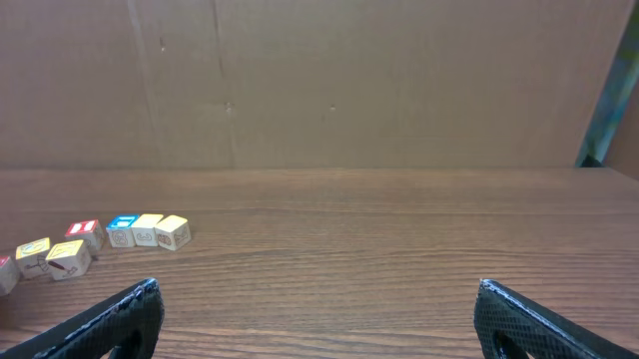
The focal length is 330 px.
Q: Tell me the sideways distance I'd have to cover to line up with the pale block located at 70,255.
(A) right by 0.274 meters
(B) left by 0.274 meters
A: B
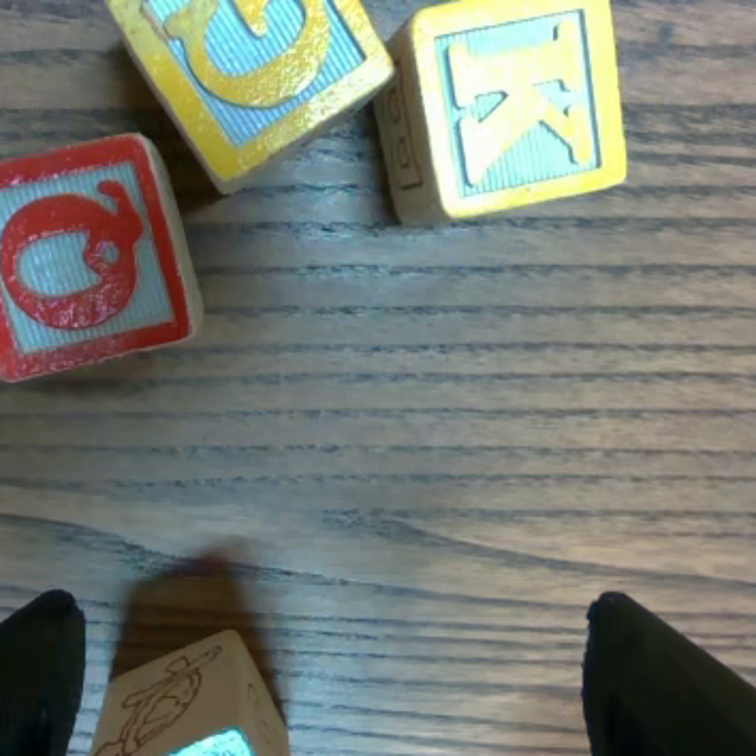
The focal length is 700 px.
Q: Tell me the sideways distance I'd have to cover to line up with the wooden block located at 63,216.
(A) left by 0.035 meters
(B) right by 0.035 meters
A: A
